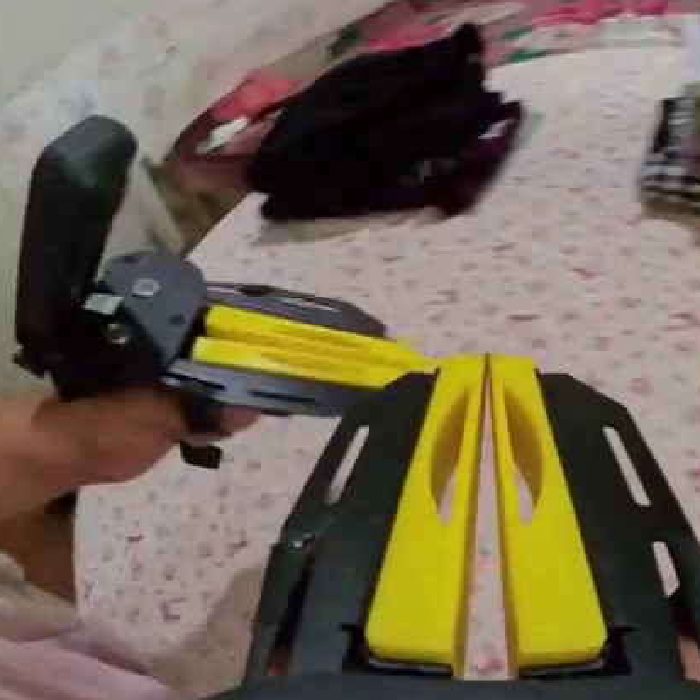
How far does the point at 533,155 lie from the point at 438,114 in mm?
160

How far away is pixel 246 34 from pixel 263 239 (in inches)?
70.41

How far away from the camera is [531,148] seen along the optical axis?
0.621 meters

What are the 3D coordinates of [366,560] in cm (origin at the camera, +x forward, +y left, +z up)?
(7.2, -0.2, -3.3)

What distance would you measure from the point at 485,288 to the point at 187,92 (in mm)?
2013

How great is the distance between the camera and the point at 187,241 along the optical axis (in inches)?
72.86

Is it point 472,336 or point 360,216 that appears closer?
point 472,336

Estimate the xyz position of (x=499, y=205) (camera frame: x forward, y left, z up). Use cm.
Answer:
(55.6, -18.0, 18.3)

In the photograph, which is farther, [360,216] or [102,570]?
[360,216]

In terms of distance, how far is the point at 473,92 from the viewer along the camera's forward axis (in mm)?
582

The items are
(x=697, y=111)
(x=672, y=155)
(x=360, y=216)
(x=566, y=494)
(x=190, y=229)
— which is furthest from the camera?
(x=190, y=229)

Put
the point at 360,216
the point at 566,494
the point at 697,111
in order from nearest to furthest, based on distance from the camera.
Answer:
1. the point at 566,494
2. the point at 697,111
3. the point at 360,216

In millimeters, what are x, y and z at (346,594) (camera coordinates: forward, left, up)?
(67, 2, -37)

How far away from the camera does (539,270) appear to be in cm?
45.2

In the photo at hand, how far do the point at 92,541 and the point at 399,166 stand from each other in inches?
23.20

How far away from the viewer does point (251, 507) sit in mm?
420

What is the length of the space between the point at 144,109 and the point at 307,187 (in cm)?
162.6

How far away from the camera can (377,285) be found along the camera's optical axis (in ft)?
1.812

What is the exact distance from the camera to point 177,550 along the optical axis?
16.91 inches

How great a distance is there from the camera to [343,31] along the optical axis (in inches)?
87.20

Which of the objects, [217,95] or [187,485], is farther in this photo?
[217,95]

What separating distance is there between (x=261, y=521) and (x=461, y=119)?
1.687ft

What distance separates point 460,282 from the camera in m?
0.491
